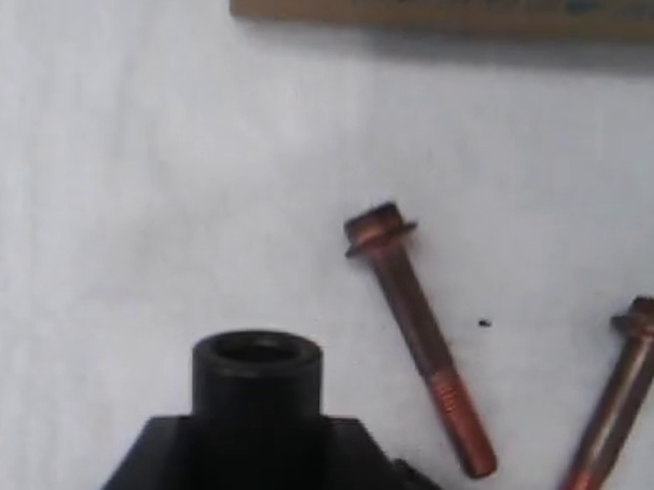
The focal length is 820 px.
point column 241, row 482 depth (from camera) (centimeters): 10
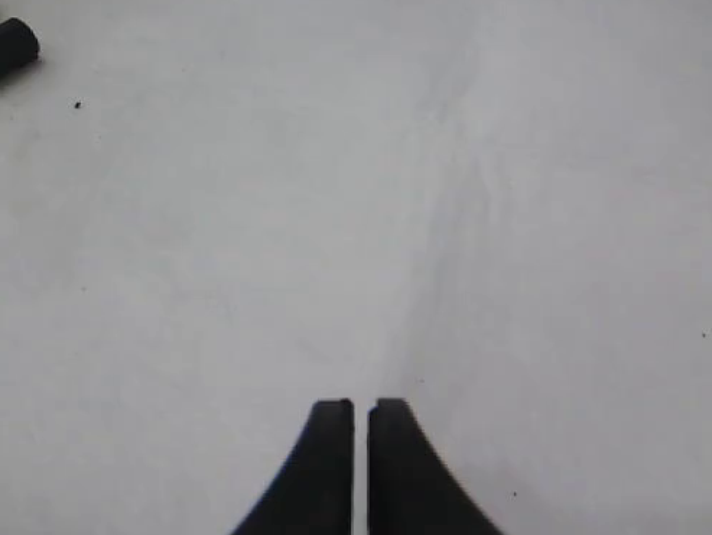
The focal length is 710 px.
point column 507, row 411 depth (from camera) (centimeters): 23
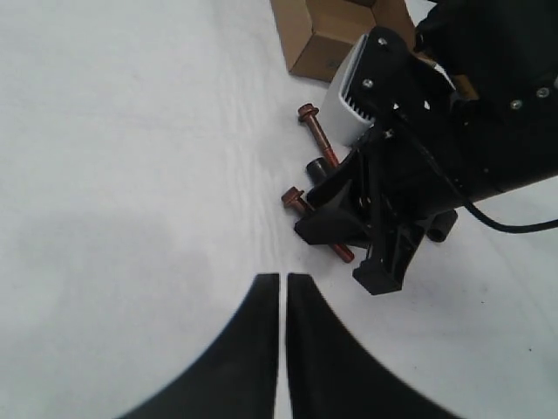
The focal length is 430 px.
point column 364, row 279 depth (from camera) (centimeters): 25
